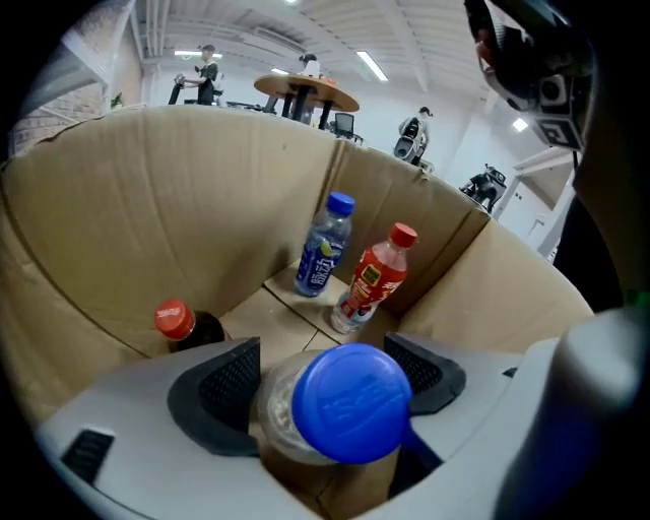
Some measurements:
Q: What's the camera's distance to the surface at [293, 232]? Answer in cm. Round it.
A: 29
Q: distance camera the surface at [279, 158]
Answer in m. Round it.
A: 0.17
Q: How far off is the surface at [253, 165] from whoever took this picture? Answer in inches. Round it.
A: 6
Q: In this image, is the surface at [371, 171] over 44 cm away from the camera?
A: no
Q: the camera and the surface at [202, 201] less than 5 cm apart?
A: no
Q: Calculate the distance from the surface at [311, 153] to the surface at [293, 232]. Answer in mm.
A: 141
